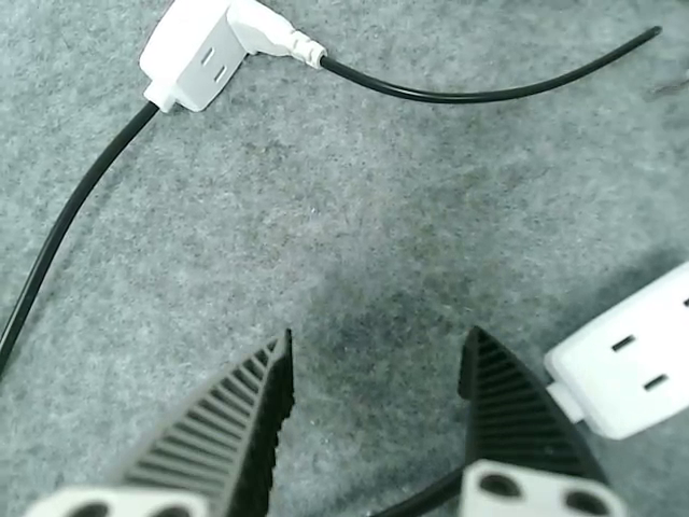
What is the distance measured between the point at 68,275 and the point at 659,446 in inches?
7.97

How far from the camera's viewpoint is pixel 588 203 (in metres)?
0.157

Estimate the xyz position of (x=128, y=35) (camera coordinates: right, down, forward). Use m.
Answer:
(-0.087, -0.092, 0.199)

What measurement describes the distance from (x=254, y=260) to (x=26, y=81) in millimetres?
134

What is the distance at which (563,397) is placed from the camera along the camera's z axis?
0.447ft

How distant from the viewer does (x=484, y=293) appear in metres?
0.157

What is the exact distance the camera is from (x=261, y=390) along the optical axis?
103mm

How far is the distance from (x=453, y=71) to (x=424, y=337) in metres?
0.093

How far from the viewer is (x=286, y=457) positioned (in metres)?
0.156

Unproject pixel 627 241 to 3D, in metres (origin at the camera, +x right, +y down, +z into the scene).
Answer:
(0.089, -0.006, 0.153)

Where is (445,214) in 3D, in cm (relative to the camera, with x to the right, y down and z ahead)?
(3.5, -1.5, 16.4)

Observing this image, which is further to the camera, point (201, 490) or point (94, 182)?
point (94, 182)

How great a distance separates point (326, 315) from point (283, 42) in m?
0.098

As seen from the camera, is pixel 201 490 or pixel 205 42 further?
pixel 205 42

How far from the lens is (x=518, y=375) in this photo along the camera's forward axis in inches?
4.32

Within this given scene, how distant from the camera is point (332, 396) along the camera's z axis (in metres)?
0.154

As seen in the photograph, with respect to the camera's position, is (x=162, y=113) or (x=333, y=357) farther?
(x=162, y=113)

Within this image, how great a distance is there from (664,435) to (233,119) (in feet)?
0.565

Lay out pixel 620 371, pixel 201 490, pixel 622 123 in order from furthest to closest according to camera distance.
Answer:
pixel 622 123 > pixel 620 371 > pixel 201 490

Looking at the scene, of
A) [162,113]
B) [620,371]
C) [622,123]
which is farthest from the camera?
[162,113]

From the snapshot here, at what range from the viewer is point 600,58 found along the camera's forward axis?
6.43 inches

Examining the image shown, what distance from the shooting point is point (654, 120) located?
0.157m

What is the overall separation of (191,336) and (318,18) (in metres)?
0.126
